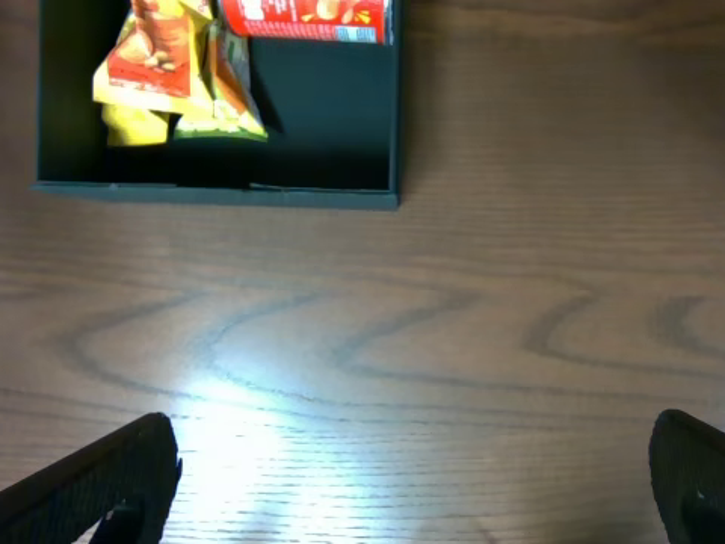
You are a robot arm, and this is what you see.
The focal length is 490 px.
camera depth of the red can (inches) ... 11.4
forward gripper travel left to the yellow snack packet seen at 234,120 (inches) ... 9.8
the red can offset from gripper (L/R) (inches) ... 1.6 to the left
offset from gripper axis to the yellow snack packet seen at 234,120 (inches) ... 4.3 to the left; 1.1 up
